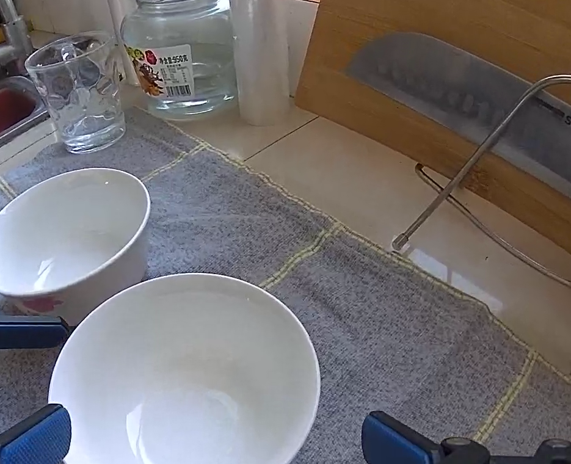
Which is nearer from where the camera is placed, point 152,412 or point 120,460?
point 120,460

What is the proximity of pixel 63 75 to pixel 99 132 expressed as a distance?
0.212ft

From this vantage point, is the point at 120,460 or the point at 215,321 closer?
the point at 120,460

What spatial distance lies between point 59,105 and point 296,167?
213 millimetres

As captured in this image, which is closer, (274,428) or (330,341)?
(274,428)

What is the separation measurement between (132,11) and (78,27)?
31.1 cm

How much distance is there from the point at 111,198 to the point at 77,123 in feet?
0.487

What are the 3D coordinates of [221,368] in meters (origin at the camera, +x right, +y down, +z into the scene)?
(-0.031, 0.066, 0.213)

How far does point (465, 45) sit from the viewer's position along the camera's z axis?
238 millimetres

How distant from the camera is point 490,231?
308mm

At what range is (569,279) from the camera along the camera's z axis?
0.280 metres

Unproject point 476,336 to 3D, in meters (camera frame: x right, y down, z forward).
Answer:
(0.113, 0.056, 0.245)

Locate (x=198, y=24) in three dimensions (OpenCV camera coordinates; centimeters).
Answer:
(-6.9, -18.6, 36.8)

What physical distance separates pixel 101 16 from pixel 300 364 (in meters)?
0.622

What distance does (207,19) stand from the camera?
36.9 centimetres

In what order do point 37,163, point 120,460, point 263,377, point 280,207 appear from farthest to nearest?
1. point 37,163
2. point 280,207
3. point 263,377
4. point 120,460

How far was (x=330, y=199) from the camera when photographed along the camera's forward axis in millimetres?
331

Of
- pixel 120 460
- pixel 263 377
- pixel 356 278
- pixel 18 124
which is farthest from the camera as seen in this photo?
pixel 18 124

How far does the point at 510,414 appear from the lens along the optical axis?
0.689 ft

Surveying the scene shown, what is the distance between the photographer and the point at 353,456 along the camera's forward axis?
192 millimetres

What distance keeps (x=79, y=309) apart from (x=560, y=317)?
29.4cm

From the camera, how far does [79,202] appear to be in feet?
0.899

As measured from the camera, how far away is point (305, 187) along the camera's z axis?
1.119ft
